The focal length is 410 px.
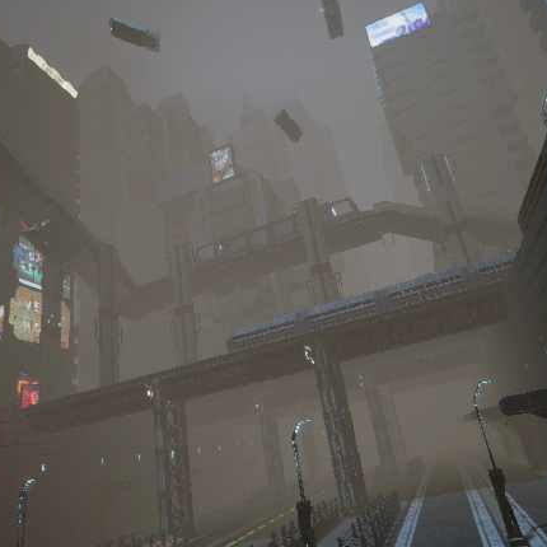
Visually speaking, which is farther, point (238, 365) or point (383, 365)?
point (383, 365)

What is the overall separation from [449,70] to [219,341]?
53385 mm

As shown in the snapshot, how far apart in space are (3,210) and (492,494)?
5010 centimetres

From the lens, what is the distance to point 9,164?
41955mm

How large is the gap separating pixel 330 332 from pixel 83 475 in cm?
2895

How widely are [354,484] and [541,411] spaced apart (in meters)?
14.6

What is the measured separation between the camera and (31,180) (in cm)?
4296

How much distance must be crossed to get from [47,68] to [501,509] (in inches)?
3204

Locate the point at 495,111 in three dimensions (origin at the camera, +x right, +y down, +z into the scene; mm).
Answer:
(31854, -22906, 56749)

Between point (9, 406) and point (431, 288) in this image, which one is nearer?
point (431, 288)

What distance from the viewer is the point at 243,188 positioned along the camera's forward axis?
224ft

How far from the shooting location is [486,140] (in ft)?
182

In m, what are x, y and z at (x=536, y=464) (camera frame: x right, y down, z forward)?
(19.37, 14.10, 27.11)

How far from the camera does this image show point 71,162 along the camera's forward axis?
68.7 m

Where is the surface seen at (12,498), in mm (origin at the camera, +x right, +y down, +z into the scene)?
(-20306, 17807, 33080)

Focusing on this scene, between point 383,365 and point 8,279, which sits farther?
point 8,279

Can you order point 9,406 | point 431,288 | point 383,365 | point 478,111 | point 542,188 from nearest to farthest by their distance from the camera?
point 542,188 < point 431,288 < point 9,406 < point 383,365 < point 478,111

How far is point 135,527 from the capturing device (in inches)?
1689

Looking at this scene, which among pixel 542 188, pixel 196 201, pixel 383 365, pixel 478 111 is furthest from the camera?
pixel 196 201

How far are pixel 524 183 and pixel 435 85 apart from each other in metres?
21.4

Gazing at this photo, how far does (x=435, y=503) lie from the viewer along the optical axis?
2305 cm

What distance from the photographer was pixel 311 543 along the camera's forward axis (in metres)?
15.1

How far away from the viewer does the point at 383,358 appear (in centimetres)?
4146
